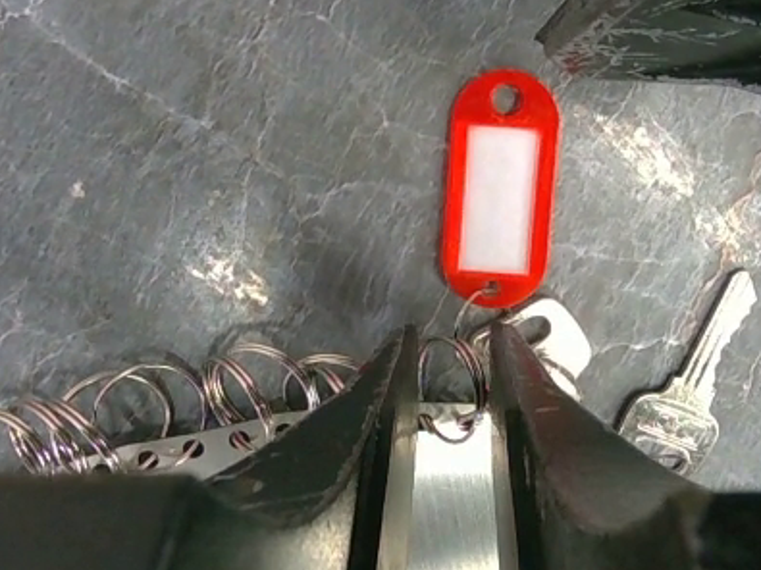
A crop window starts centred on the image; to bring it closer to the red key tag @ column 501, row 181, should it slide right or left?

Right

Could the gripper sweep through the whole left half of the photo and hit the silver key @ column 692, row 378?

No

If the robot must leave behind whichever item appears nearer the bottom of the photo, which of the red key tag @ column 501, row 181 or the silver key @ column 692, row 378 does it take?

The red key tag

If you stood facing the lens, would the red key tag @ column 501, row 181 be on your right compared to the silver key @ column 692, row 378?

Yes

